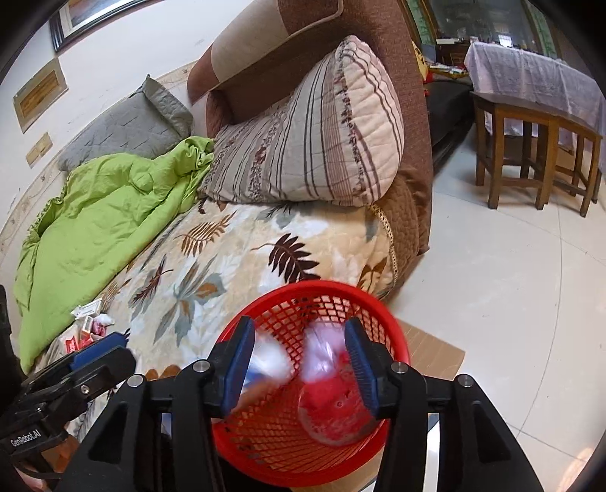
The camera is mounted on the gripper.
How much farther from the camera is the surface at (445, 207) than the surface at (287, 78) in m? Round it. about 0.37m
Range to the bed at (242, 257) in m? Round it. about 0.36m
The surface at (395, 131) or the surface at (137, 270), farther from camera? the surface at (137, 270)
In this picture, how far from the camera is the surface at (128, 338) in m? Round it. about 0.34m
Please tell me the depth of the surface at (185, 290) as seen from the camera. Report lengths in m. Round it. about 0.37m
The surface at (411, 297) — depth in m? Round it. about 0.66m
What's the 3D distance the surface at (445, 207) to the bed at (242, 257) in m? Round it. about 0.91m
